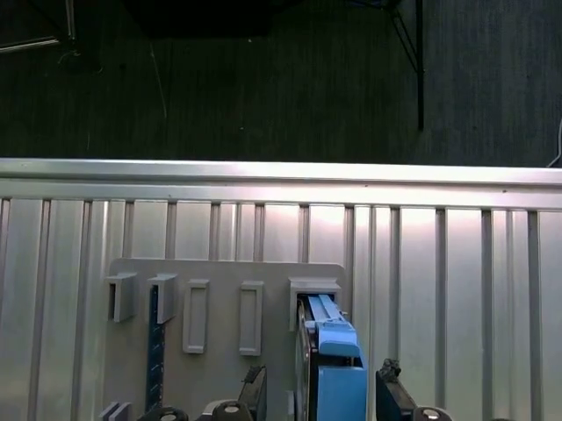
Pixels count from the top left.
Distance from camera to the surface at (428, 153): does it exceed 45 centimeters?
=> Yes.
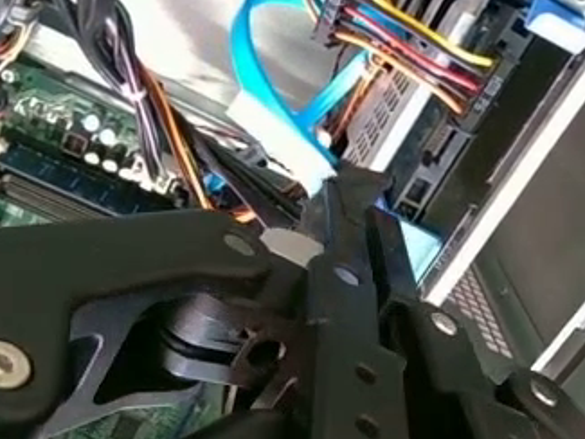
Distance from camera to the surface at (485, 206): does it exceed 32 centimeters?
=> No.
